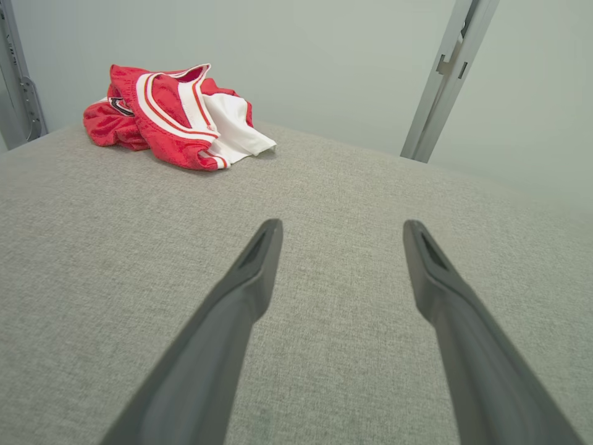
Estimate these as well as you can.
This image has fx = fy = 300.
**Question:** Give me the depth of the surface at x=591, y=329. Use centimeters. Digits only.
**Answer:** 22.0

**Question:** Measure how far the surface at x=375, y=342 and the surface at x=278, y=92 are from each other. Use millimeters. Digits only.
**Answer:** 656

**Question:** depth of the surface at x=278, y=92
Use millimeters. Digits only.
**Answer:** 716

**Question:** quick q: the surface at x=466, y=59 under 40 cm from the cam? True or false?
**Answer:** false

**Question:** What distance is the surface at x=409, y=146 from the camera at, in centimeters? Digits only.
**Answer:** 73.2

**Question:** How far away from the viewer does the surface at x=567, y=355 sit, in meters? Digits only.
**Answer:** 0.201

